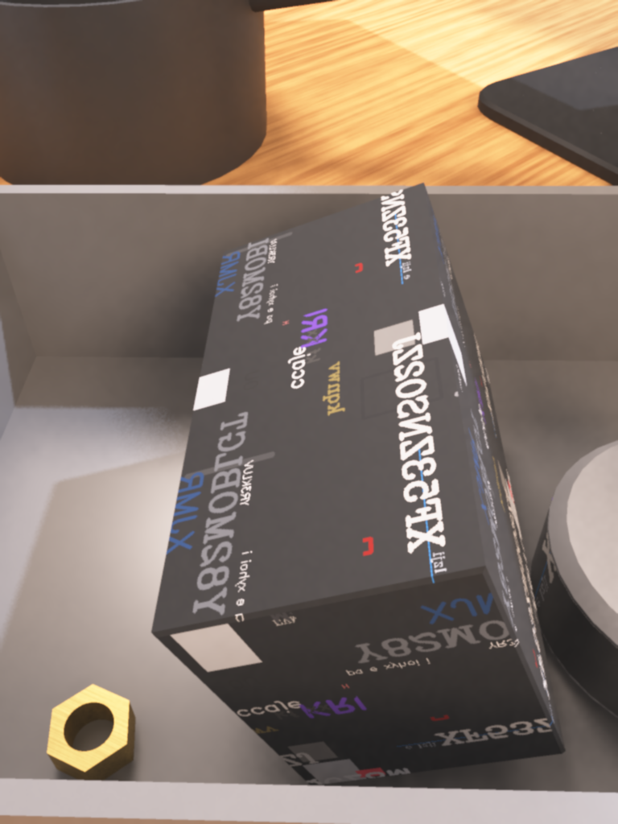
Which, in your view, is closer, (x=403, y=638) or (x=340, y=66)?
(x=403, y=638)

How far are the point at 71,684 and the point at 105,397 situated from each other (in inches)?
4.52

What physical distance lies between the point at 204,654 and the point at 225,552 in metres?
0.019

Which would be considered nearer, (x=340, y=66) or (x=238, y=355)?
(x=238, y=355)

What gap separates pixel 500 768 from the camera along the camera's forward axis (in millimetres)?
195

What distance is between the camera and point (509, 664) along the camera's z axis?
5.79 inches

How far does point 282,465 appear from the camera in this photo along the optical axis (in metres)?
0.161

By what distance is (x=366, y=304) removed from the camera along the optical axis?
188 millimetres

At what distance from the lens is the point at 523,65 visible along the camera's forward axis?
0.532m

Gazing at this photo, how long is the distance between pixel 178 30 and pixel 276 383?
25.2 cm

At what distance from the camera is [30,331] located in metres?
0.304

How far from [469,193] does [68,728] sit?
0.656 feet

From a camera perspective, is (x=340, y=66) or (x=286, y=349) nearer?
(x=286, y=349)

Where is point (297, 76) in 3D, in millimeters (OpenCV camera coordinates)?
(-8, -226, 523)

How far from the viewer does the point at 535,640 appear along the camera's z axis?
17.6 cm

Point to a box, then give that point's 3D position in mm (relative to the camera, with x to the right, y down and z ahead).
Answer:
(355, 512), at (9, 19, 145)

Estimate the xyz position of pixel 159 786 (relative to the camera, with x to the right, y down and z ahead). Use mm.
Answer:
(-24, 60, 124)

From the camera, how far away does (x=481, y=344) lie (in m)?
0.302
